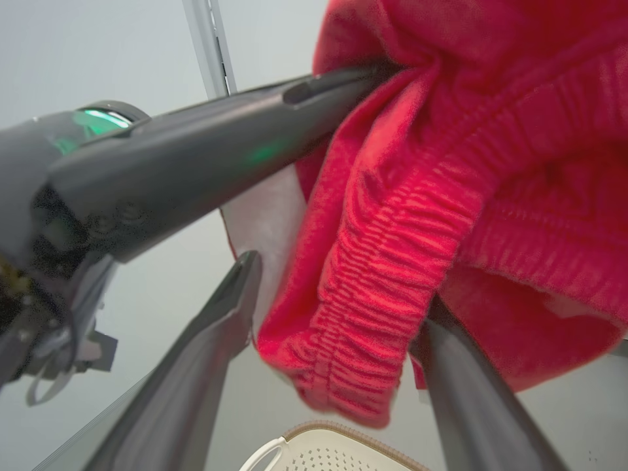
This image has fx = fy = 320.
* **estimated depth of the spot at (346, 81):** 8.2 centimetres
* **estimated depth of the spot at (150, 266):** 67.3 centimetres
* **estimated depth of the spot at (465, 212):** 7.5 centimetres
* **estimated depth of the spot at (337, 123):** 8.4 centimetres
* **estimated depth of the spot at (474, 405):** 6.2 centimetres
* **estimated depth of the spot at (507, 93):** 6.6 centimetres
